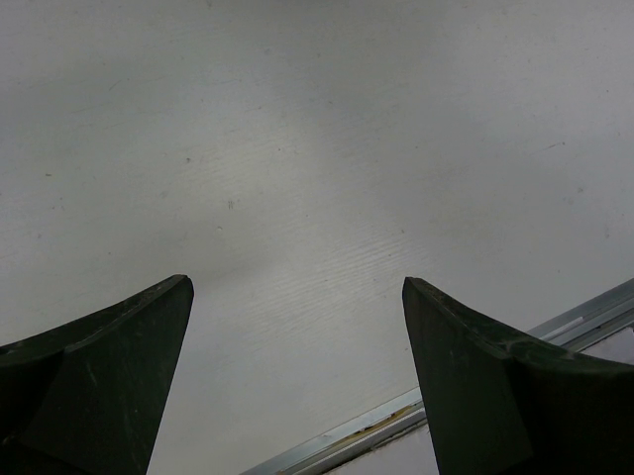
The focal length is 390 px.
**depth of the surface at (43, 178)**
Roughly 10.5 in.

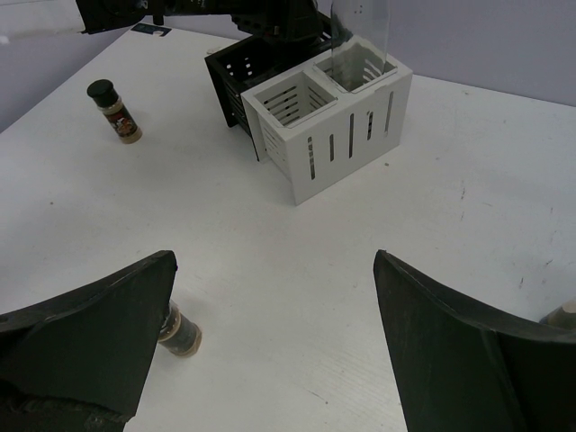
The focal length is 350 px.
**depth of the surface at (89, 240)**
Roughly 20.2 in.

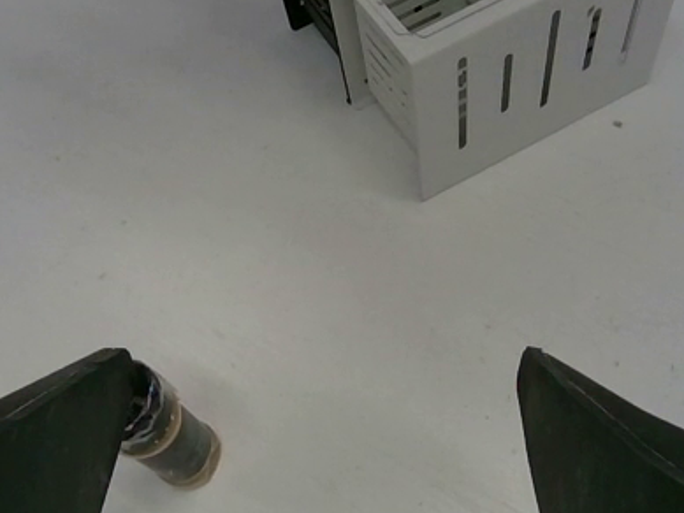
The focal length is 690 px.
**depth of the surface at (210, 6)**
Roughly 24.4 in.

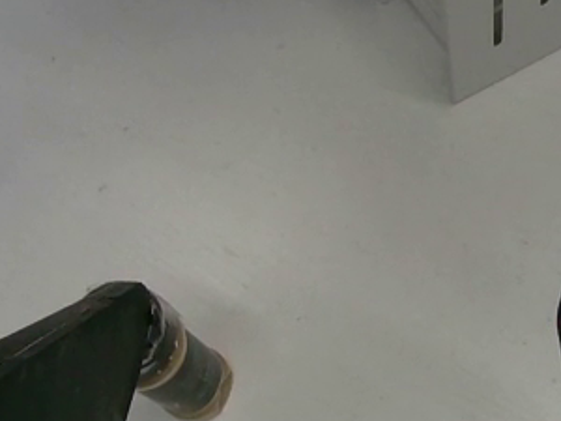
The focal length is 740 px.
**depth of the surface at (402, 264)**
Roughly 16.0 in.

